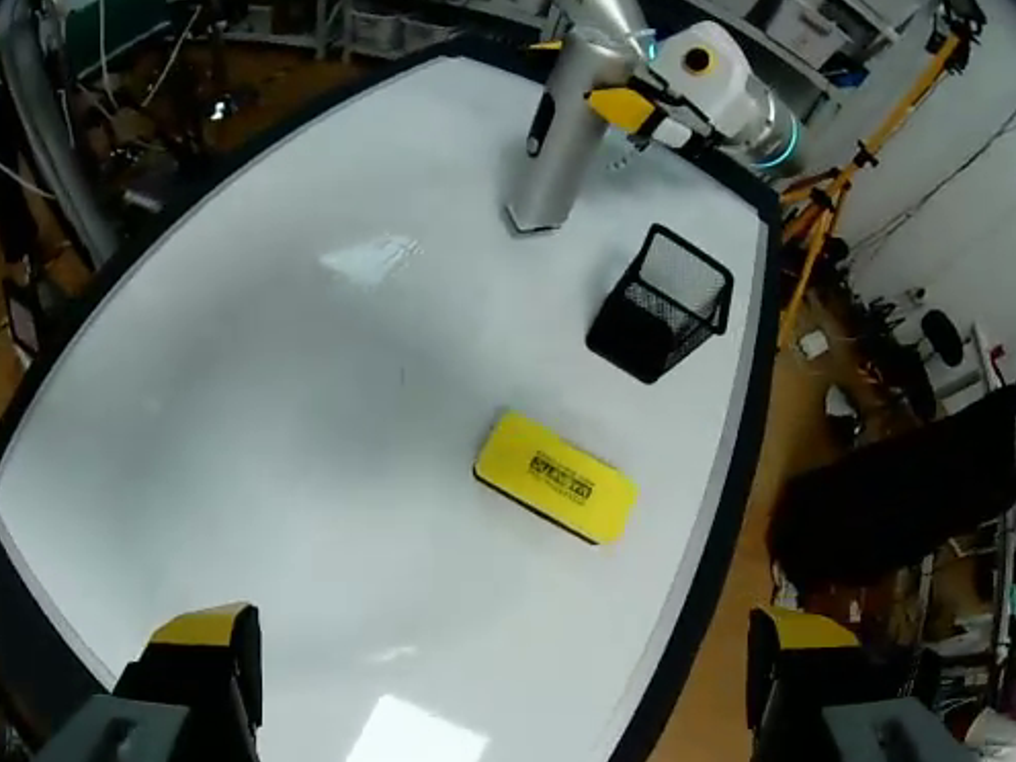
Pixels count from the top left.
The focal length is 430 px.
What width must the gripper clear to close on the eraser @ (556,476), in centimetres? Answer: 5.2
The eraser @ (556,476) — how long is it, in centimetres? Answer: 11.2
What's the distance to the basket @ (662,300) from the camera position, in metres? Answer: 0.268
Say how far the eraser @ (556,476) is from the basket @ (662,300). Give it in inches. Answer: 5.5
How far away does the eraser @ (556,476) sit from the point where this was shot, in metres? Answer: 0.285
